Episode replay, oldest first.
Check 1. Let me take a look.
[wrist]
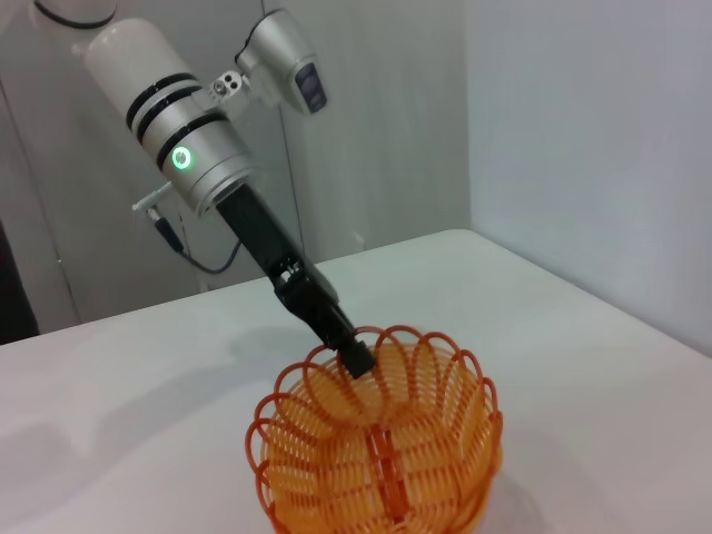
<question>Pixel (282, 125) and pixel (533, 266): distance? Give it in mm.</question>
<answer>1289 mm</answer>
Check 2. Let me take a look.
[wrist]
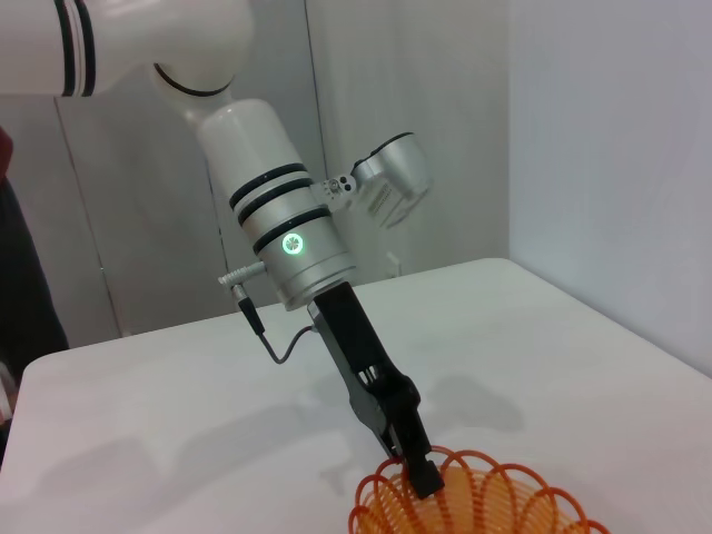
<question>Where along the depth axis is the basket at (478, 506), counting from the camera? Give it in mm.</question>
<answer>416 mm</answer>
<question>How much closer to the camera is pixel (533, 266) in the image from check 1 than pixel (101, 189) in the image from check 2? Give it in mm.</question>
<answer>1006 mm</answer>
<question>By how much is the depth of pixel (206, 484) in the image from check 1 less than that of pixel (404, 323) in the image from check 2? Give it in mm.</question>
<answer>264 mm</answer>
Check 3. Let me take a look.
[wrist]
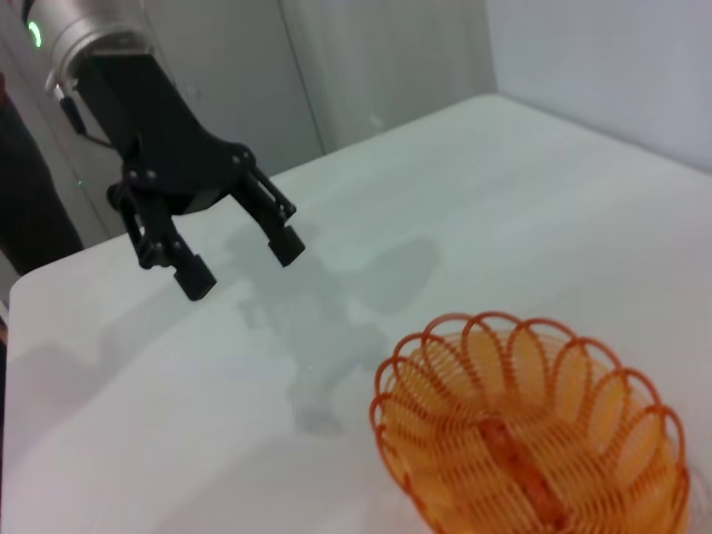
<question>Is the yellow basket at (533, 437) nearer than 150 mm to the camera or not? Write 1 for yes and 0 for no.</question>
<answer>0</answer>
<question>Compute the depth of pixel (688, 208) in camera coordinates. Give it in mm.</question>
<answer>576 mm</answer>
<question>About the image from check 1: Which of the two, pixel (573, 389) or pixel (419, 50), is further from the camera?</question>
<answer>pixel (419, 50)</answer>
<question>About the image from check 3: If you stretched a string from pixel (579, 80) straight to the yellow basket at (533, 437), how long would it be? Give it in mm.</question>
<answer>475 mm</answer>
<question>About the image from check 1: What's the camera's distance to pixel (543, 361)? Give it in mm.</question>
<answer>608 mm</answer>
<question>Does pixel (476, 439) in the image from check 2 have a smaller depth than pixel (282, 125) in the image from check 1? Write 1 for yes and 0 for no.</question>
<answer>1</answer>
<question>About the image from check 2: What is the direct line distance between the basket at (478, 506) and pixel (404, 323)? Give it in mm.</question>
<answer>353 mm</answer>
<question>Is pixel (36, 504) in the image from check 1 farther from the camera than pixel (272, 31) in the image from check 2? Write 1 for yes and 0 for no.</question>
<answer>0</answer>
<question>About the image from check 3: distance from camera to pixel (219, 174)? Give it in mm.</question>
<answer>362 mm</answer>
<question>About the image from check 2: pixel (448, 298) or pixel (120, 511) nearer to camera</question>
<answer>pixel (120, 511)</answer>
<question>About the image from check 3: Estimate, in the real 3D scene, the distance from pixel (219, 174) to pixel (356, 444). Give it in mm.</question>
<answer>187 mm</answer>
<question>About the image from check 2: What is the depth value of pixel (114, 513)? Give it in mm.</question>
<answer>502 mm</answer>
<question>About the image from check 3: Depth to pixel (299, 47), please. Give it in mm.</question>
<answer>1859 mm</answer>
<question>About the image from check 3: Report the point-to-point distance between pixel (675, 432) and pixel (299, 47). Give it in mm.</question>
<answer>1668 mm</answer>
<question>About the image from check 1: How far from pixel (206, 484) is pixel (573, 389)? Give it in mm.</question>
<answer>304 mm</answer>
